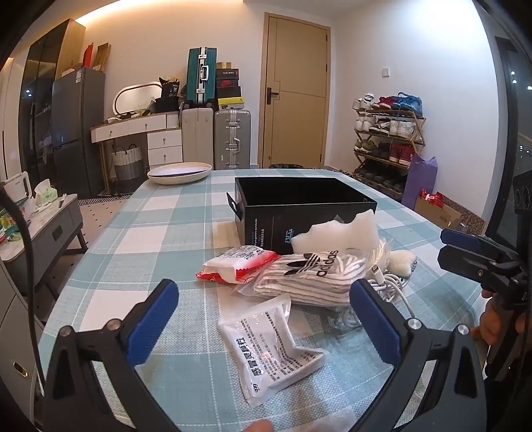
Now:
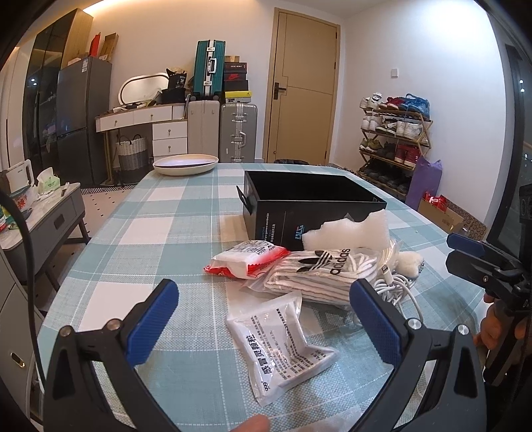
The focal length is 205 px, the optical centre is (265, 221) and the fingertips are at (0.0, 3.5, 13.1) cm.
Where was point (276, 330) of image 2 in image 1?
[265, 332]
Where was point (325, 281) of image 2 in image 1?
[313, 284]
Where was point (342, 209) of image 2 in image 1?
[332, 211]
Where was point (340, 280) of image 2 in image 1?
[327, 282]
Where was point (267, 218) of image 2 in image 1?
[256, 223]
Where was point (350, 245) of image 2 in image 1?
[339, 246]
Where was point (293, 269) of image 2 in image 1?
[281, 273]
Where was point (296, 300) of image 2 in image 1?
[285, 303]
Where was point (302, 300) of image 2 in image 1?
[291, 303]
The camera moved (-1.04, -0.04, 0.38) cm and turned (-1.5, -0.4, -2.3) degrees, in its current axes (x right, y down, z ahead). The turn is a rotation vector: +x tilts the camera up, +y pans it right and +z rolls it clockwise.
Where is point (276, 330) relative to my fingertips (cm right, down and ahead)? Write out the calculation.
Same point in image 1: (265, 332)
Lens distortion: significant, but it mostly cancels in the depth
Without the rotation = (265, 332) rotated by (1.5, 0.4, 2.3) degrees = (262, 325)
Parallax in x = 262 − 276 = -14 px
Pixels from centre = 262 − 265 = -3 px
Depth = (focal length × move right − pixels from centre × move ahead) ÷ parallax = (205 × (-1.04) − (-3) × 0.38) ÷ (-14) = (-213.2 − (-1.14)) ÷ (-14) = -212.06 ÷ (-14) = 15.1 cm
Right of the camera ≈ 0.9 cm
Down from the camera ≈ 9.0 cm
Offset = (right, down, depth) − fingertips = (0.9, 9.0, 15.1) − (0.0, 3.5, 13.1) = (0.9, 5.5, 2.0) cm
Would the fingertips close on that exact spot? no
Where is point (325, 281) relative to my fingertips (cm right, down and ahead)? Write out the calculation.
Same point in image 1: (313, 284)
Lens distortion: too large to triangulate
Depth by eye ≈ 14.8 cm
Right of the camera ≈ 4.6 cm
Down from the camera ≈ 4.7 cm
Offset = (right, down, depth) − fingertips = (4.6, 4.7, 14.8) − (0.0, 3.5, 13.1) = (4.6, 1.2, 1.7) cm
Would the fingertips close on that exact spot? maybe
